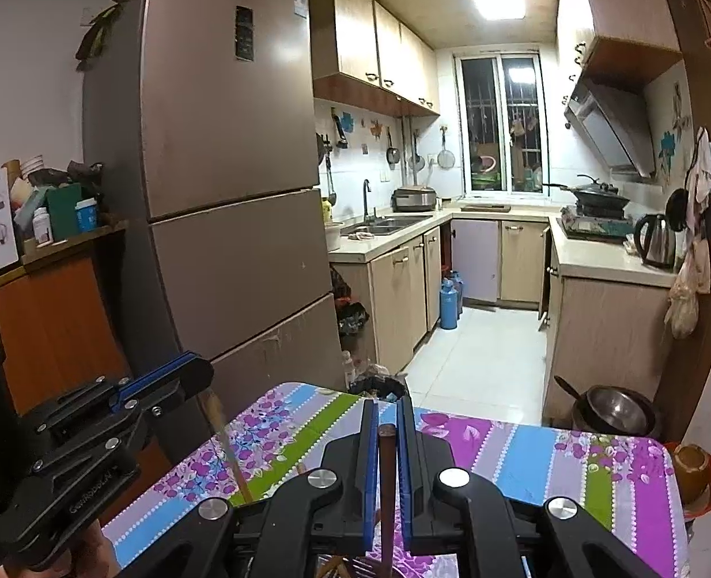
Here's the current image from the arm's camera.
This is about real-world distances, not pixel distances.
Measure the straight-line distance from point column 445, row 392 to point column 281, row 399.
1.330 metres

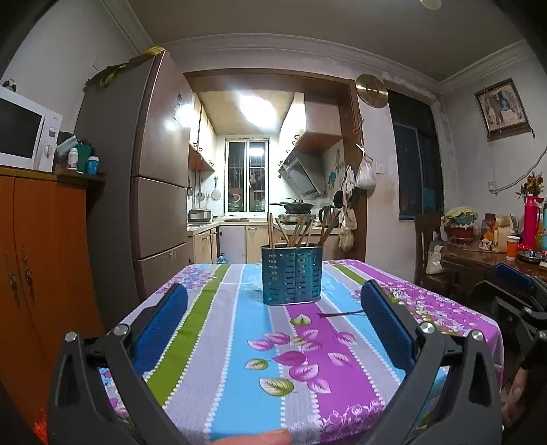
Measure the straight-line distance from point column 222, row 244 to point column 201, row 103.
1.971 metres

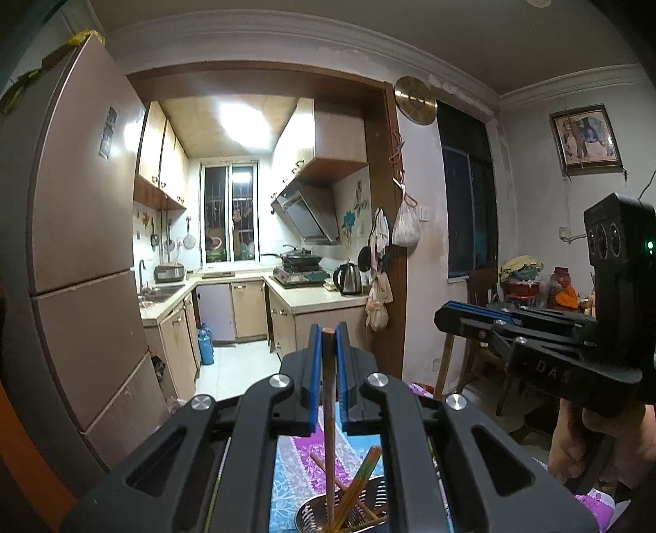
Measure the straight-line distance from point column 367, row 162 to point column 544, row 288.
1.507 metres

